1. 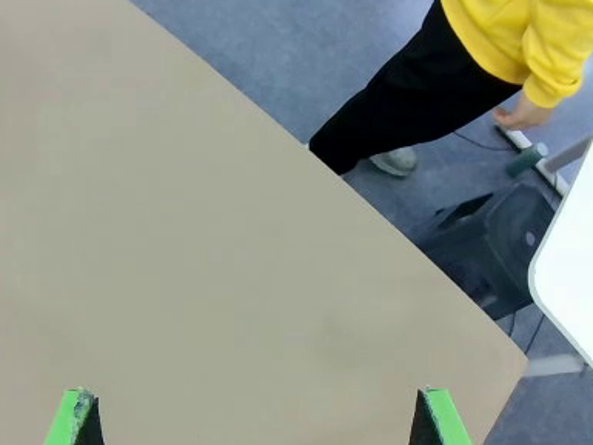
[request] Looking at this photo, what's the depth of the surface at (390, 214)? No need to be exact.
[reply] Roughly 1769 mm.
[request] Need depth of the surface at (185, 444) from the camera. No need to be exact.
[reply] Roughly 566 mm.
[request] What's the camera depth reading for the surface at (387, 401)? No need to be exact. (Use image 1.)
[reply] Roughly 651 mm.
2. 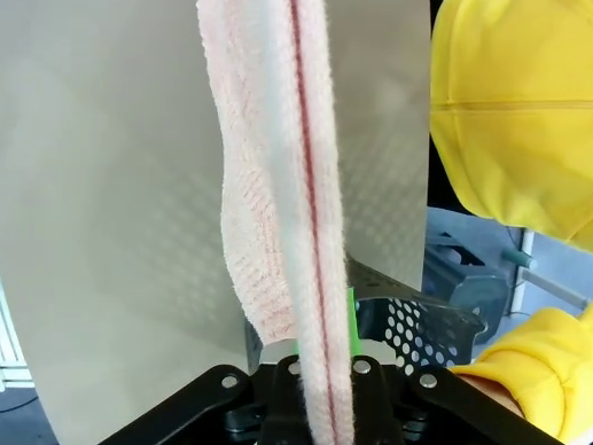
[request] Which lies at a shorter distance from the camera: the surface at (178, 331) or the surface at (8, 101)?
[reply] The surface at (8, 101).
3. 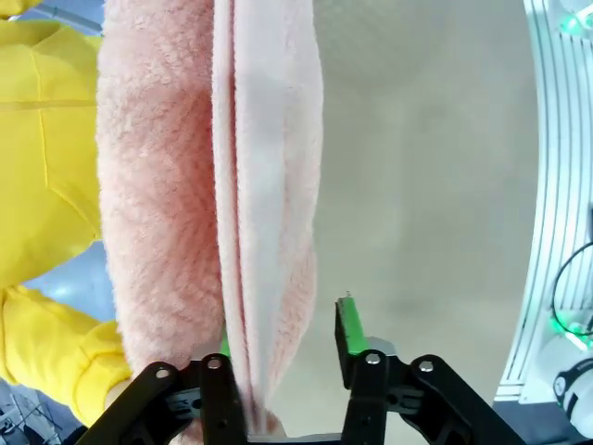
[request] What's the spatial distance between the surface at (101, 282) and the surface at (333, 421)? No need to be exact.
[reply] Roughly 1783 mm.
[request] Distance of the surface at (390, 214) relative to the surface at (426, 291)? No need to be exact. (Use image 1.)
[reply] Roughly 1073 mm.
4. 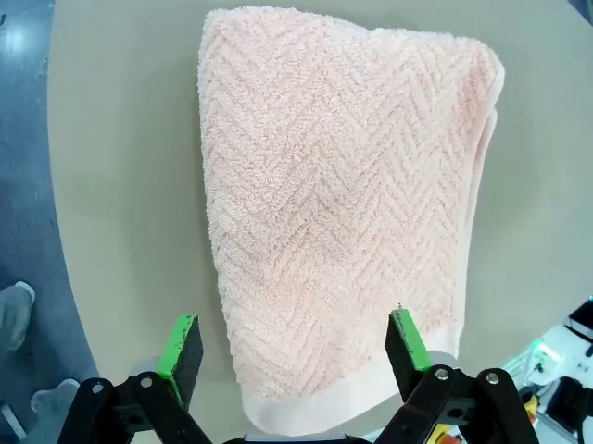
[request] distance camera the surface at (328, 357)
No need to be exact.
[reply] Roughly 186 mm.
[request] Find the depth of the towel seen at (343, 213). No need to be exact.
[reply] Roughly 176 mm.
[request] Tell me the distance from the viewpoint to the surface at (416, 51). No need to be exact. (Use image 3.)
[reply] Roughly 433 mm.
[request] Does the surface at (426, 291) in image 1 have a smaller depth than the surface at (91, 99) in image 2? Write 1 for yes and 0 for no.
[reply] 0
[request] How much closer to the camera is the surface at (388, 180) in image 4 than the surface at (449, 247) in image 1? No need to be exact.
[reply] 1266 mm.
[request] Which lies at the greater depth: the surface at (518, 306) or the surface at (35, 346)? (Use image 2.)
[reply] The surface at (518, 306).
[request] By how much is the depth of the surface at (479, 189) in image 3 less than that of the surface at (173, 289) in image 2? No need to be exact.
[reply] 69 mm.
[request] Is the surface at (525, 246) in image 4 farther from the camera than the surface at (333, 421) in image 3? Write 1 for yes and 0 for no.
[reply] 0
